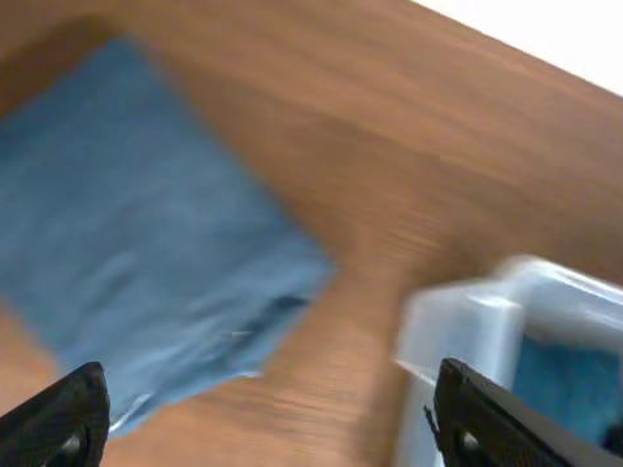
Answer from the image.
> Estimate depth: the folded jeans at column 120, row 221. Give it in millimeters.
About 278 mm
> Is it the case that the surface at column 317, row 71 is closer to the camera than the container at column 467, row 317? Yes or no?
No
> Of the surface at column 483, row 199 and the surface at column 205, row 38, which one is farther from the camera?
The surface at column 483, row 199
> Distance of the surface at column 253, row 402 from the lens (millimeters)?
About 339 mm
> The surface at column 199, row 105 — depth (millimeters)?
About 359 mm
